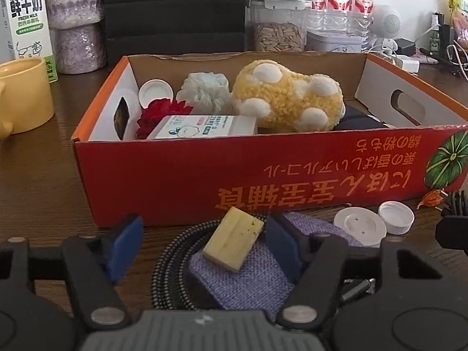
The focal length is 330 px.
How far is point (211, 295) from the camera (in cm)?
15.6
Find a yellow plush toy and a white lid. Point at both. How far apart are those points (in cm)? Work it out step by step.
Yellow plush toy: pixel (286, 100), depth: about 27.3 cm
White lid: pixel (398, 217), depth: about 20.7 cm
Gap across the image: about 11.7 cm
Depth gap = 27.3 - 20.7 = 6.6 cm
Straight-line distance = sqrt(gap across the image^2 + depth gap^2) = sqrt(11.7^2 + 6.6^2) = 13.4 cm
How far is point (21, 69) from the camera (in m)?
0.401
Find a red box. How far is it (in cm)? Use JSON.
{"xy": [171, 182], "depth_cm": 20.1}
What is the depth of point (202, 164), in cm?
19.7
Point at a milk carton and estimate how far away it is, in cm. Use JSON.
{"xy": [25, 15], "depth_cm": 47.2}
